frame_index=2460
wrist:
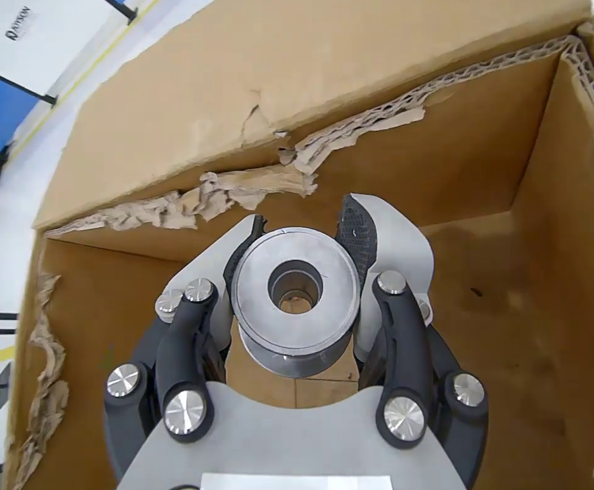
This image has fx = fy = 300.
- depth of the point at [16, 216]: 278.3 cm
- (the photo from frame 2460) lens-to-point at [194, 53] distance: 14.5 cm
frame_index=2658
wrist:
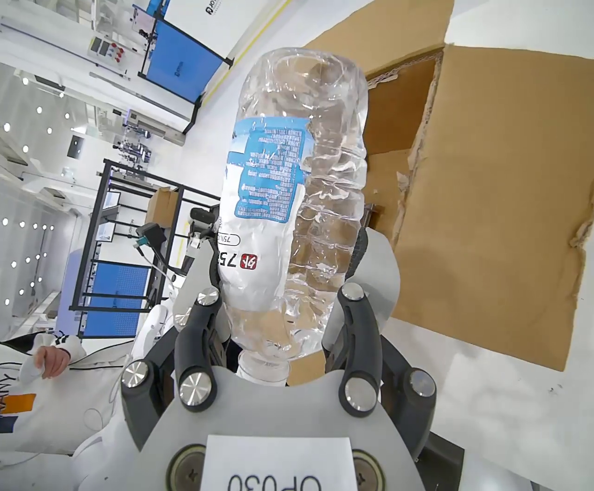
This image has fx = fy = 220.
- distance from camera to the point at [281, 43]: 221.1 cm
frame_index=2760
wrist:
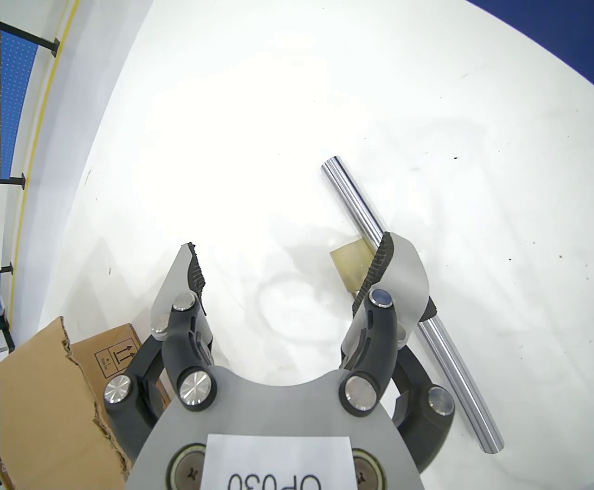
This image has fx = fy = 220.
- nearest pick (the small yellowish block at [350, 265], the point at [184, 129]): the small yellowish block at [350, 265]
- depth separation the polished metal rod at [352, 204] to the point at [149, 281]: 12.3 cm
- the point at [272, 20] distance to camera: 17.3 cm
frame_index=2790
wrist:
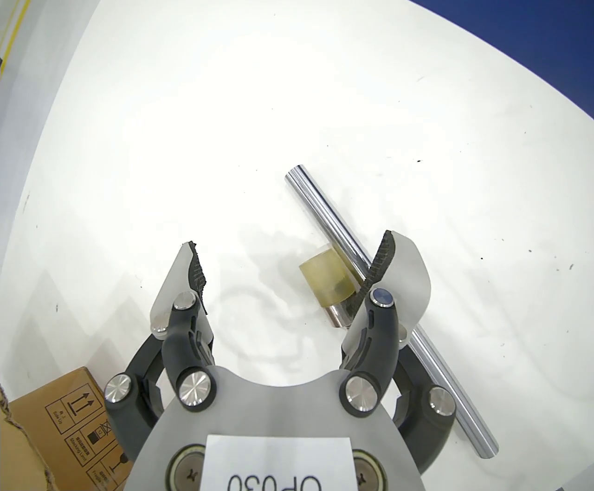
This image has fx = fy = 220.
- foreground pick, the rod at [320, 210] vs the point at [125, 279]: the rod at [320, 210]
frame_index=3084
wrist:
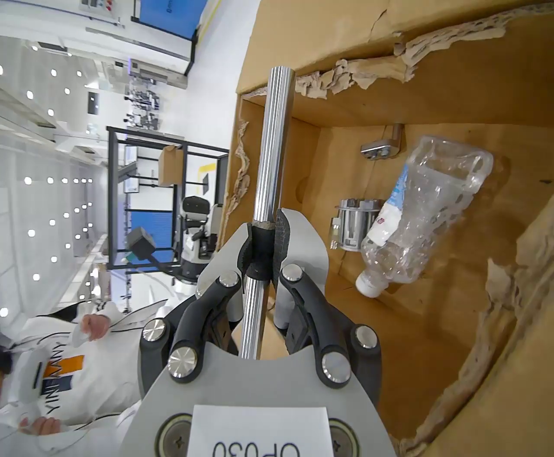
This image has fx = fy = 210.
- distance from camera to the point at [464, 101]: 14.6 cm
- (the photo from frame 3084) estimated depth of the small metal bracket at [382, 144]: 24.3 cm
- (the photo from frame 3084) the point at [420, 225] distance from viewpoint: 18.3 cm
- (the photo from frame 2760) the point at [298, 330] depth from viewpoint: 18.7 cm
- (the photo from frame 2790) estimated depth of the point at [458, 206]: 12.8 cm
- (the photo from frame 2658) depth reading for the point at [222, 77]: 370.7 cm
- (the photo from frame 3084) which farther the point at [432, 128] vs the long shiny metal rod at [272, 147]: the point at [432, 128]
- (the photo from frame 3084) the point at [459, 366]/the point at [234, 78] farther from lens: the point at [234, 78]
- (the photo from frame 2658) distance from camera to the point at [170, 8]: 255.5 cm
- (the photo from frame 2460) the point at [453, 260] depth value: 20.0 cm
